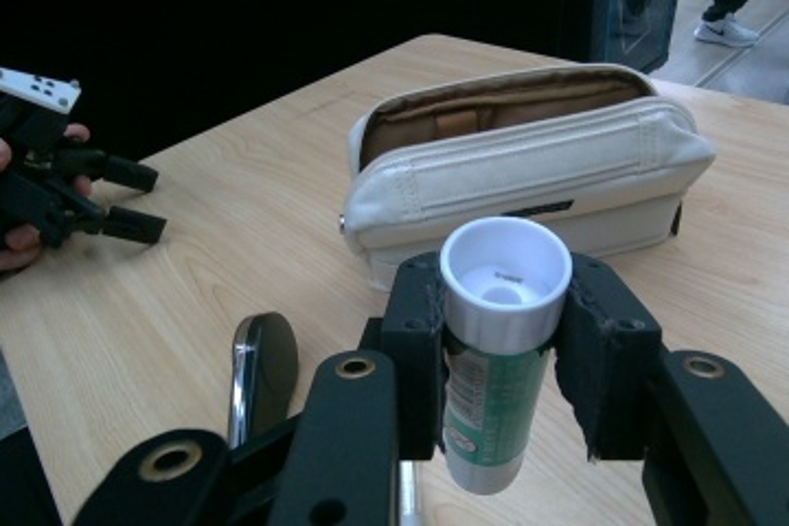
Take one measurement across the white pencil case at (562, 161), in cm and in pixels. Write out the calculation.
Physical size ≈ 18.7 cm
Opposite edges: (347, 197), (704, 139)
Apparent size = √((704 − 347)² + (197 − 139)²) = 362 px
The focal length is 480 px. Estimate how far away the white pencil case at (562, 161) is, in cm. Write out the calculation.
Distance from the camera = focal length × physical size ÷ apparent size = 480 × 18.7 ÷ 362 = 24.8 cm
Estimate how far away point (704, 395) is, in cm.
6.4
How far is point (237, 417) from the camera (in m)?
0.221
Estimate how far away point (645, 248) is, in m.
0.325
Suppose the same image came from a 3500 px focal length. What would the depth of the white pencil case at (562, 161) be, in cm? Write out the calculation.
Distance from the camera = focal length × physical size ÷ apparent size = 3500 × 18.7 ÷ 362 = 180.8 cm
